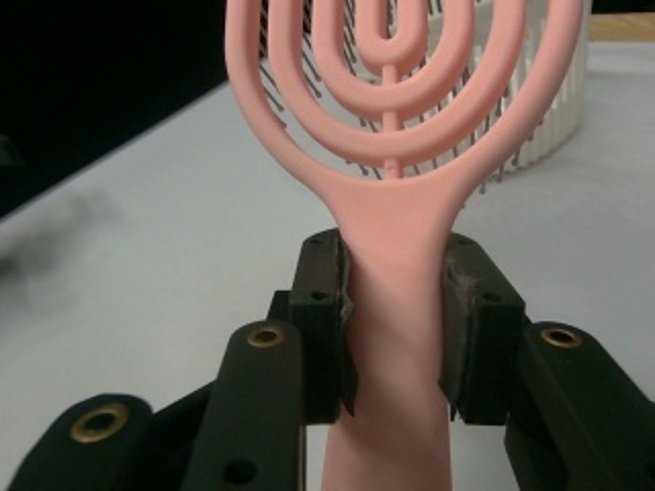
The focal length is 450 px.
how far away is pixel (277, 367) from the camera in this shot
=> 2.5 in, roughly.
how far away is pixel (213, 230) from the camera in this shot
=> 12.8 in, roughly.
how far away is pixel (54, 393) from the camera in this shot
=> 10.2 in, roughly.
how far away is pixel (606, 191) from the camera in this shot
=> 8.8 in, roughly.
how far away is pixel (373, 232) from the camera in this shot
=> 3.2 in, roughly.
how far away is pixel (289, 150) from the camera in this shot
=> 3.4 in, roughly.
